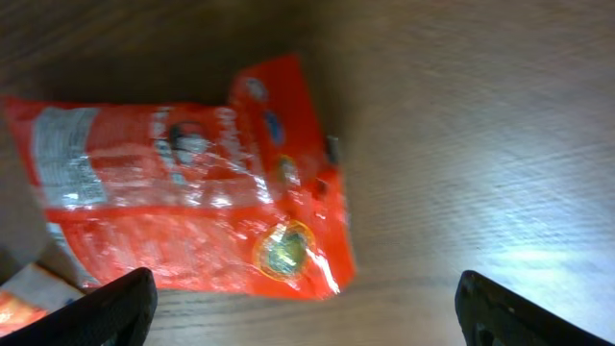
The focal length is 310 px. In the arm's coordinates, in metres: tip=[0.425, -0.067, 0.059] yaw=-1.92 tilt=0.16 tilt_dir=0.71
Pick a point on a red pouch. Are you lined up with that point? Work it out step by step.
Red pouch: at (188, 188)
Where the gripper would land: (319, 217)
Error right in the image: about -0.049 m
Error up in the image: about 0.018 m
Image right, in the arm's axes = (cos(yaw), sin(yaw)) = (cos(-1.92), sin(-1.92)) = (-0.342, -0.940)
Image up, in the arm's axes = (-sin(yaw), cos(yaw)) = (0.940, -0.342)
Move = error right * image right + error up * image up = -0.049 * (-0.342, -0.940) + 0.018 * (0.940, -0.342) = (0.034, 0.040) m
Target = tip + move = (0.425, -0.067) + (0.034, 0.040) = (0.459, -0.027) m
Length of the move = sqrt(0.034^2 + 0.040^2) = 0.052 m
Lined up (within 0.02 m)? 0.052 >= 0.02, so no
